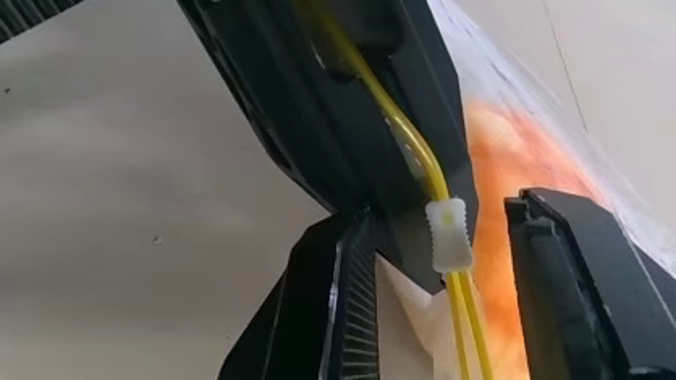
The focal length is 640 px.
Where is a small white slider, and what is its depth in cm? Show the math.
Position in the image: (447, 233)
Endpoints: (444, 198), (453, 272)
Apparent span = sqrt((453 - 444)**2 + (272 - 198)**2) = 75 px
Physical span ~ 1.2 cm
Distance = focal length * physical span / apparent span = 640 * 1.2 / 75 = 10.2 cm
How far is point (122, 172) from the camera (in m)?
0.123
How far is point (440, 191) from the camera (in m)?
0.107
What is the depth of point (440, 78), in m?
0.103
